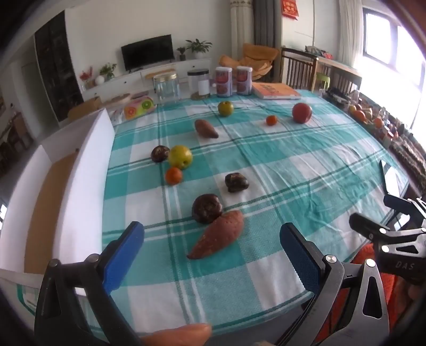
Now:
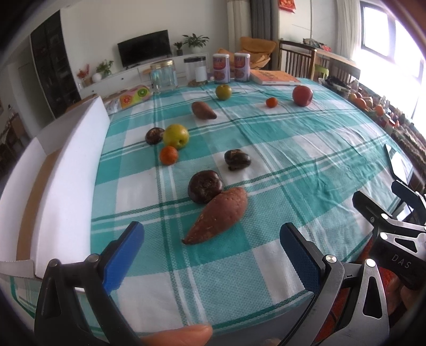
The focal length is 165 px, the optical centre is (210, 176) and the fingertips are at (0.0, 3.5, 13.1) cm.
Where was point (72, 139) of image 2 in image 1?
[83, 155]
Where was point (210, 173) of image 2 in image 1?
[211, 197]
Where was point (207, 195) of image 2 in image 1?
[209, 217]
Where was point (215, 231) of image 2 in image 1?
[215, 249]
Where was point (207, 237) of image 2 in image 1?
[208, 254]
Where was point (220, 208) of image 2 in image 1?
[220, 230]
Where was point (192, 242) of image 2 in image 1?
[195, 257]
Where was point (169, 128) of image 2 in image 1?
[174, 149]
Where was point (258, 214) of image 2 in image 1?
[252, 233]
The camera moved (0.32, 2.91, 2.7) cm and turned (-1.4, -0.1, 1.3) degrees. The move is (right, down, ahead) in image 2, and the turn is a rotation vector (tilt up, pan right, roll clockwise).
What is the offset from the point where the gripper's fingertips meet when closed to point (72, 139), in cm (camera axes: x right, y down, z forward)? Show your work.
Match in image 1: (83, 155)
Lens distortion: too large to triangulate
Estimated depth ≈ 20.1 cm
Right of the camera ≈ -23.5 cm
Down from the camera ≈ -6.2 cm
Offset = (right, down, depth) - fingertips = (-23.5, -6.2, 20.1) - (0.0, 3.5, 13.1) = (-23.5, -9.7, 7.0) cm
Between the fingers? no
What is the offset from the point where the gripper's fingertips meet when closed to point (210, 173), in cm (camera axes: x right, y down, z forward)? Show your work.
Match in image 1: (211, 197)
Lens distortion: small
Without the rotation = (211, 197) rotated by (1.4, 0.1, -1.3) degrees = (212, 193)
Disparity in y = 193 - 173 = 20 px
Pixels from centre = 193 - 176 = 17 px
Depth = (focal length * move down - pixels from centre * move ahead) / disparity = (165 * 2.91 - 17 * 2.7) / 20 = (480.15 - 45.9) / 20 = 434.25 / 20 = 21.7 cm
Right of the camera = (x - centre x) * depth / focal length = (210 - 210) * 21.7 / 165 = 0.0 cm
Down from the camera = (y - centre y) * depth / focal length = (173 - 176) * 21.7 / 165 = -0.4 cm
Offset = (right, down, depth) - fingertips = (0.0, -0.4, 21.7) - (0.0, 3.5, 13.1) = (0.0, -3.9, 8.6) cm
Between the fingers? no
